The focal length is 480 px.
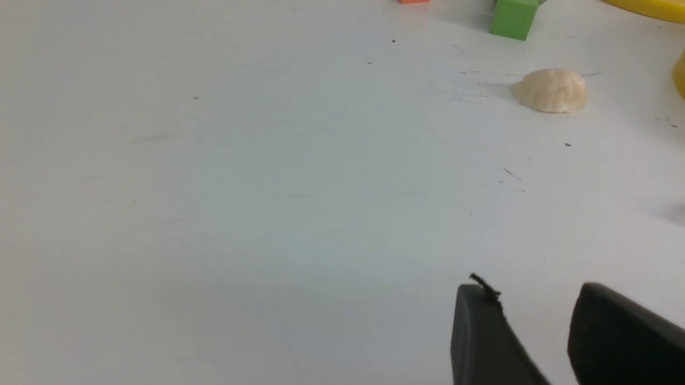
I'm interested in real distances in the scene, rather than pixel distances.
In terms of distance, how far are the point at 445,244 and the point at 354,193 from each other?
0.062 meters

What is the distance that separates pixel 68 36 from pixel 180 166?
189 mm

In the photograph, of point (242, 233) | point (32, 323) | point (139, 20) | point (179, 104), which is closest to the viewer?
point (32, 323)

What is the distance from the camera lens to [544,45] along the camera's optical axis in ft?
1.553

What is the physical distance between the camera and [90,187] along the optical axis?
10.64 inches

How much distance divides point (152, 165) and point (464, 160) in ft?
0.652

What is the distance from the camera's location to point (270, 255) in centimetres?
25.0

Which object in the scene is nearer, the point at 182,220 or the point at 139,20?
the point at 182,220

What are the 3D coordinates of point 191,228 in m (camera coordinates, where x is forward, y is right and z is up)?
(0.257, -0.082, -0.016)

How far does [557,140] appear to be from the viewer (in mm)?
358

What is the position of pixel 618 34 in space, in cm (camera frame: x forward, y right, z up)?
(51.1, 28.7, 17.3)

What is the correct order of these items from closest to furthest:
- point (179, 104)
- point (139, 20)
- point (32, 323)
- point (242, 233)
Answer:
1. point (32, 323)
2. point (242, 233)
3. point (179, 104)
4. point (139, 20)

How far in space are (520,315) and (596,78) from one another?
290mm

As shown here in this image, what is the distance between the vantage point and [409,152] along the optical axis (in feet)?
1.069

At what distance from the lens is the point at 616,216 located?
0.303 meters

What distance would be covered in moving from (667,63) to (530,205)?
294 millimetres

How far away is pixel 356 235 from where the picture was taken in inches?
10.48

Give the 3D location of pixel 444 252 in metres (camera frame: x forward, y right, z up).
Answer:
(0.265, 0.054, -0.029)

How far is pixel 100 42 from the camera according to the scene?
38.5cm

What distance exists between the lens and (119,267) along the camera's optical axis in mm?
235

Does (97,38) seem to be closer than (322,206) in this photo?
No

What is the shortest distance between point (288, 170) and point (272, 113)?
0.205 ft

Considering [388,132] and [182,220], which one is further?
[388,132]
